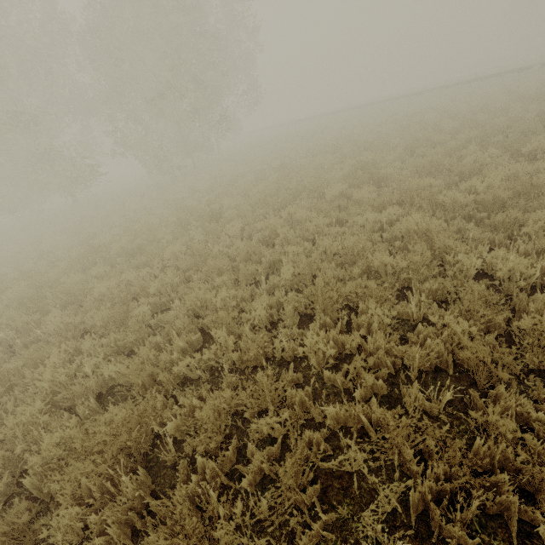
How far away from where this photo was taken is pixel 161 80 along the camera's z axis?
15039mm

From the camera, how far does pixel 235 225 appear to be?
26.0 ft

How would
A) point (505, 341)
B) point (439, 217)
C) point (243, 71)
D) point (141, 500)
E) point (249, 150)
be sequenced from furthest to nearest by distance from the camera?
point (243, 71) > point (249, 150) > point (439, 217) > point (505, 341) > point (141, 500)

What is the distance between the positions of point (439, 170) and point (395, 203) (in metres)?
2.10

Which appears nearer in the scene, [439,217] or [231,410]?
[231,410]

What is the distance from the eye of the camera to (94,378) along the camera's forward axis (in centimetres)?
437

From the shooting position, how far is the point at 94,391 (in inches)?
169

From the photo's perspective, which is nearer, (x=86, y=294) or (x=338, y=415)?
(x=338, y=415)

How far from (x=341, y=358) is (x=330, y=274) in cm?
169

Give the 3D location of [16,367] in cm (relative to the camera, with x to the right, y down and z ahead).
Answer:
(-482, 179, 514)

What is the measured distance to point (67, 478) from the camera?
2779 millimetres

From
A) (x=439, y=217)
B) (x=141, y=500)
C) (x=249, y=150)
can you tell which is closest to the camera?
(x=141, y=500)

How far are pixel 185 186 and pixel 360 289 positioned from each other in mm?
15977

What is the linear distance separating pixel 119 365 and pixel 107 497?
183 cm

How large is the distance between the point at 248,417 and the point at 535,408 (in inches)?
116

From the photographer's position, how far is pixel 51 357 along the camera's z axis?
465 cm

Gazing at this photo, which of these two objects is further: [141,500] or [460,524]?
[141,500]

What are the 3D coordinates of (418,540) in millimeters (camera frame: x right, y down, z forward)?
(1173, 2152, 2189)

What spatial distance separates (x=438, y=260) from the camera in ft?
15.6

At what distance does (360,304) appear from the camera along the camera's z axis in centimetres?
414

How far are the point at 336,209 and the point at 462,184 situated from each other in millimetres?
3086

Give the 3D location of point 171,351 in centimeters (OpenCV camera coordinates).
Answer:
(-167, 130, 450)
